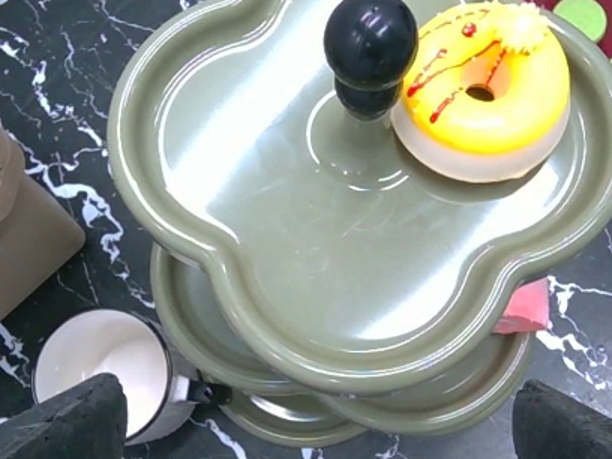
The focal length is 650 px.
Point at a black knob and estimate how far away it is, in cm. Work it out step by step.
Position in the image: (369, 38)
Edges: (326, 54), (414, 54)
Span in the image = 414 - 326 = 88 px
Real span: about 2.7 cm
Distance = focal length * real span / span in the image = 650 * 2.7 / 88 = 19.9 cm
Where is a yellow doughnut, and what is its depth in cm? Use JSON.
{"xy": [483, 84], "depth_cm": 24.2}
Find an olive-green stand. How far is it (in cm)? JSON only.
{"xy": [273, 197], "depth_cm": 25.8}
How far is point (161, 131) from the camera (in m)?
0.262
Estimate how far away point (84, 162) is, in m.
0.526
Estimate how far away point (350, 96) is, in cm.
21.1
